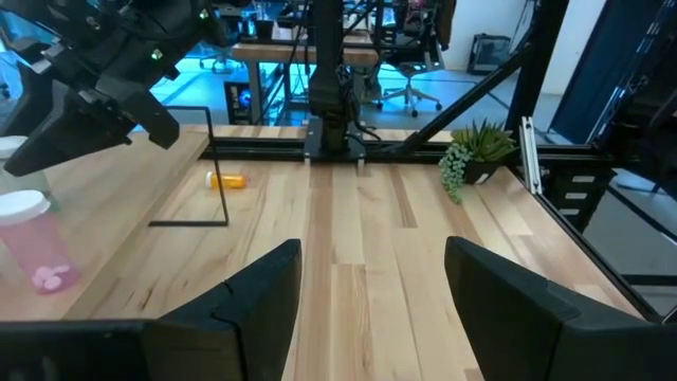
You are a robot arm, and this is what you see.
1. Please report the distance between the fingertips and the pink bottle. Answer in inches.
8.2
